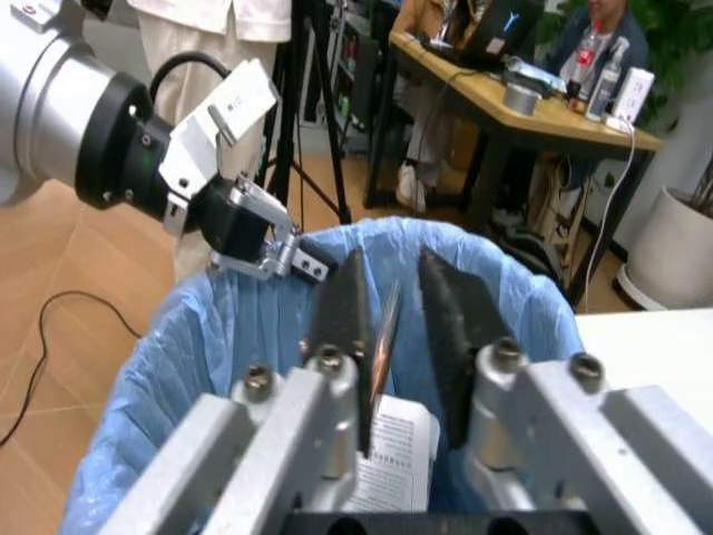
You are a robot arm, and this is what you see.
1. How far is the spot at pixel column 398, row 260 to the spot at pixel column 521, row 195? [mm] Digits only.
2032
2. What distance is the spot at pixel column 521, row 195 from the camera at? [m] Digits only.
2.057
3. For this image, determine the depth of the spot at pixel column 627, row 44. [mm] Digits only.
1225
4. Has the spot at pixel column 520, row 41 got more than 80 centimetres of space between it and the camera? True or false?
True.
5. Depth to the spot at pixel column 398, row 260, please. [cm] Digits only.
27.9
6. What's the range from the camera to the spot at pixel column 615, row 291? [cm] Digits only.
210.3
